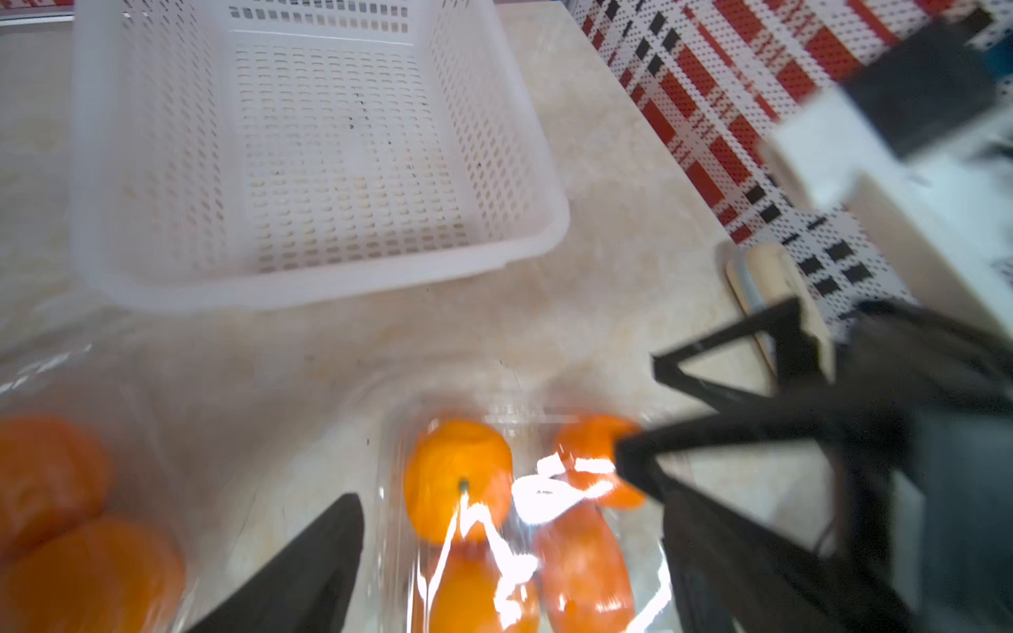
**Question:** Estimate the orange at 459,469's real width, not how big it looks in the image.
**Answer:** 7.0 cm.

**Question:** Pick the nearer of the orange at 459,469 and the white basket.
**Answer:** The orange.

